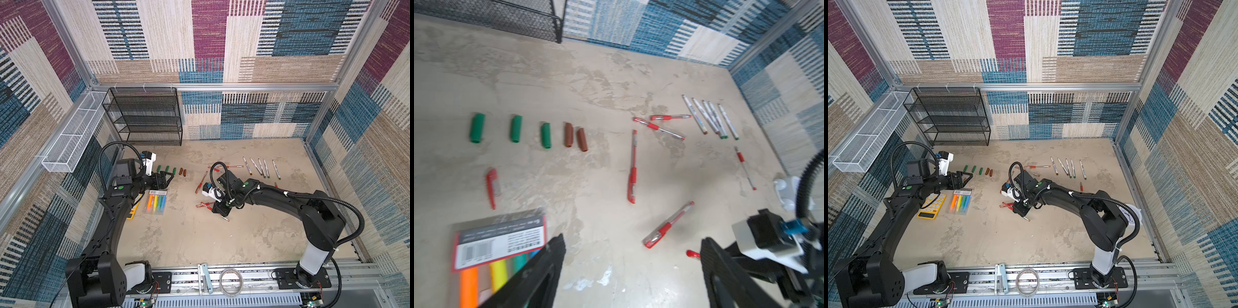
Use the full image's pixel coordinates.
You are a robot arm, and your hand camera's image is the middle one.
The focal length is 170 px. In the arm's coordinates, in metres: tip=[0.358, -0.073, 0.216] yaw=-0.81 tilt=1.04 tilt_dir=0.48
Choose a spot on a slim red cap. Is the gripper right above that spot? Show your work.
Slim red cap: at (492, 186)
Spot straight below the gripper: (576, 250)
Error right in the image ≈ -0.124 m
Error up in the image ≈ 0.071 m
Image right, in the arm's axes = (cos(yaw), sin(yaw)) = (cos(-0.81), sin(-0.81)) = (0.689, -0.724)
Image up, in the arm's axes = (-sin(yaw), cos(yaw)) = (0.724, 0.689)
Move = error right × image right + error up × image up = -0.124 × (0.689, -0.724) + 0.071 × (0.724, 0.689) = (-0.034, 0.139) m
Goal = tip + move = (0.358, -0.073) + (-0.034, 0.139) = (0.324, 0.066) m
Distance to move = √((-0.034)² + 0.139²) = 0.143 m
Lined up (within 0.02 m)? 0.143 ≥ 0.02, so no
